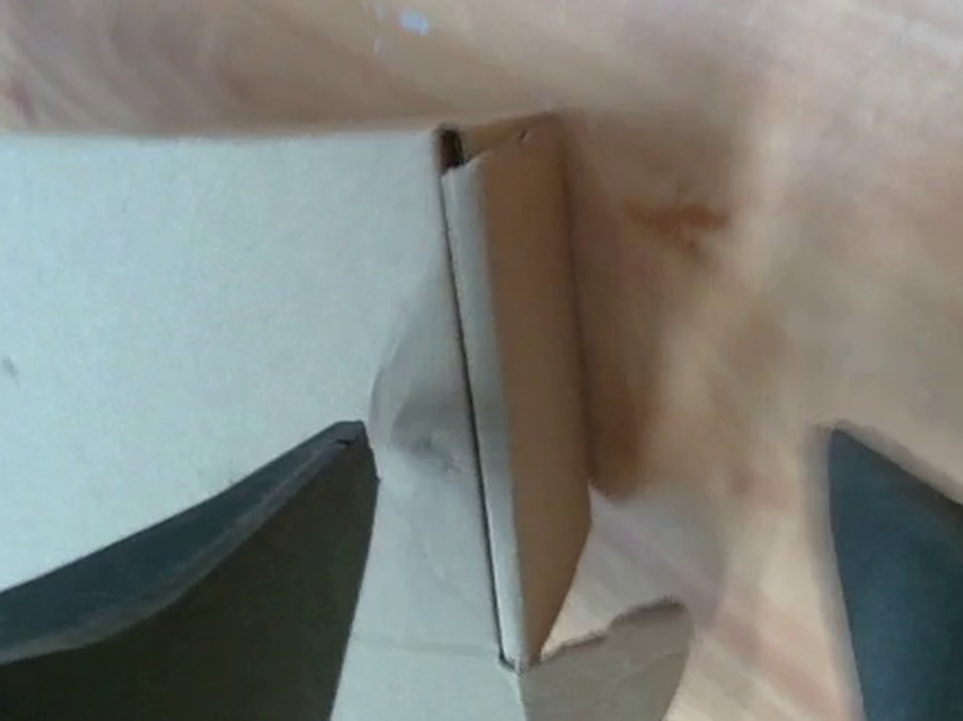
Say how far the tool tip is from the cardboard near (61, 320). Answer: 3.7 in in a straight line.
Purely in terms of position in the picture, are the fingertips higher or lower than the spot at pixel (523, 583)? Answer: The fingertips are higher in the picture.
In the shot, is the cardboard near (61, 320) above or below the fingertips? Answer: In the shot, the cardboard near (61, 320) is above the fingertips.
